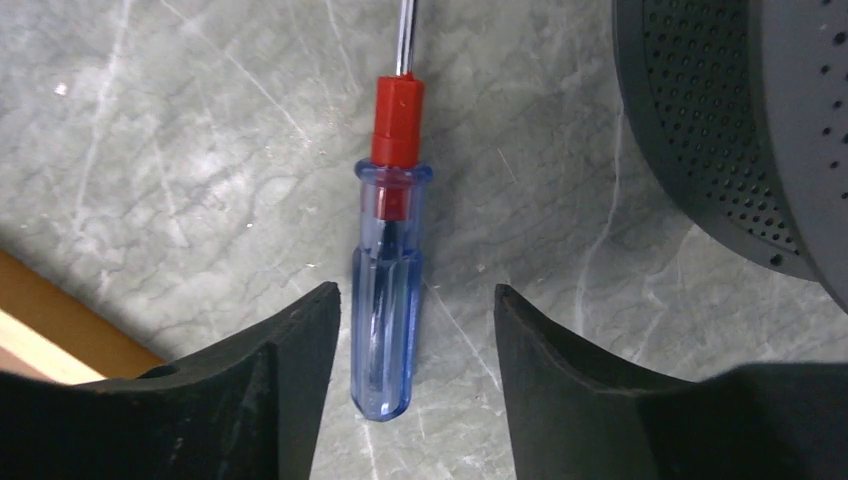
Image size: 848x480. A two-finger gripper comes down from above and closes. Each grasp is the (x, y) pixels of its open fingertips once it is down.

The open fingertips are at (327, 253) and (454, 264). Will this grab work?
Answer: Yes

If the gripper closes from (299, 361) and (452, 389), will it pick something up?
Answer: No

